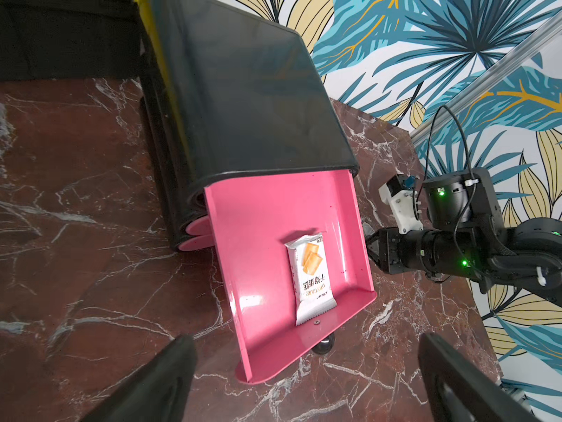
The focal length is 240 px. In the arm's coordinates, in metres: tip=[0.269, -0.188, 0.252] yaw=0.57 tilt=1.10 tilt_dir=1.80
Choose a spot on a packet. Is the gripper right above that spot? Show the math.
Packet: at (315, 301)
Where the gripper would land: (188, 353)
Offset right in the image ≈ 0.098 m
Offset up in the image ≈ 0.046 m
Image right, in the arm's axes = (cos(yaw), sin(yaw)) = (cos(0.57), sin(0.57)) = (0.842, 0.540)
Image up, in the arm's axes = (-sin(yaw), cos(yaw)) = (-0.540, 0.842)
Move = offset right × image right + offset up × image up = 0.098 × (0.842, 0.540) + 0.046 × (-0.540, 0.842) = (0.058, 0.092) m
New position = tip + move = (0.269, -0.188) + (0.058, 0.092) = (0.327, -0.096) m
Length of the move = √(0.058² + 0.092²) = 0.109 m
Lined up (within 0.02 m)? 0.109 ≥ 0.02, so no
